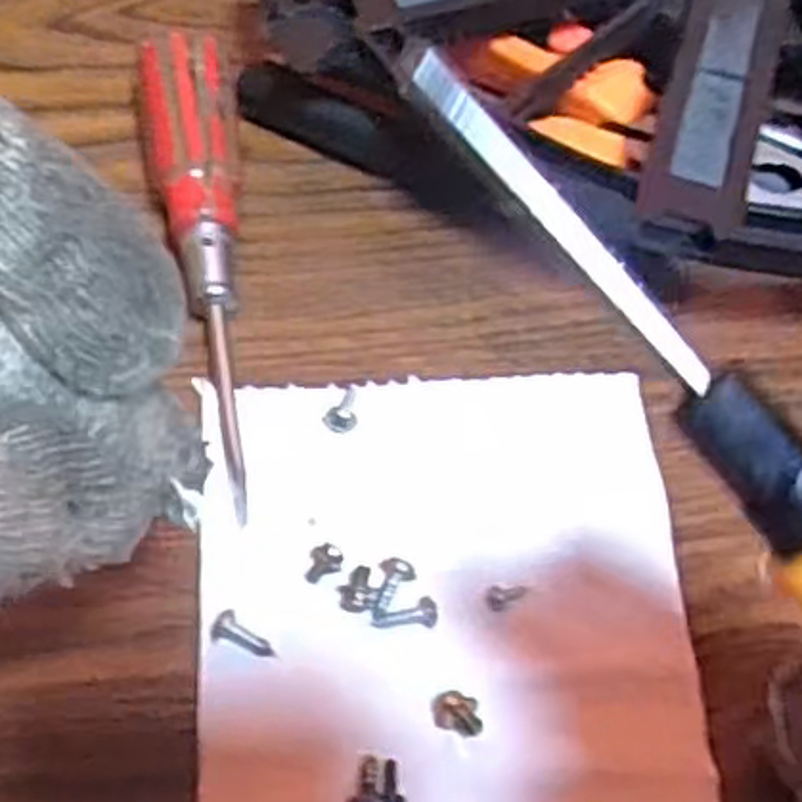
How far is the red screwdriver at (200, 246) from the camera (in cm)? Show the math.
Edge pixels: (188, 33), (238, 521)
Real size across the line of sight ≈ 12.4 cm
Size in pixels = √((238 - 188)² + (521 - 33)²) = 491 px
Focal length ≈ 1140 px
Depth = focal length · real size / size in pixels = 1140 · 12.4 / 491 = 28.8 cm
